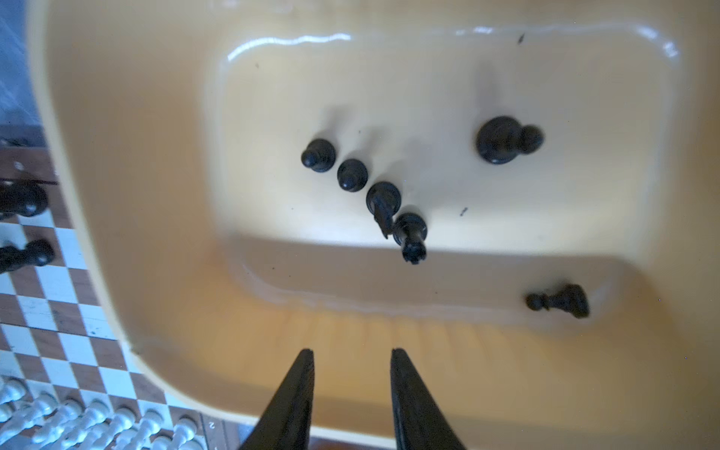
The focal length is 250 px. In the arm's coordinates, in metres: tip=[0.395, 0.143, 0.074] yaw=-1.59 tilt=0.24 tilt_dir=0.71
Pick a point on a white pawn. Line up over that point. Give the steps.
White pawn: at (123, 420)
Spot straight below the gripper: (364, 277)
Gap right in the picture ≈ -0.179 m
Gap up in the picture ≈ -0.118 m
Picture right, in the arm's axes = (cos(yaw), sin(yaw)) = (cos(-1.59), sin(-1.59)) = (-0.019, -1.000)
Picture up, in the arm's axes = (-sin(yaw), cos(yaw)) = (1.000, -0.019)
Move = gap right × picture right + gap up × picture up = -0.179 × (-0.019, -1.000) + (-0.118) × (1.000, -0.019) = (-0.115, 0.181) m
Target = tip + move = (0.395, 0.143) + (-0.115, 0.181) = (0.280, 0.324) m
Distance to move = √((-0.115)² + 0.181²) = 0.214 m
Lined up before moving (within 0.02 m)? 0.214 ≥ 0.02, so no
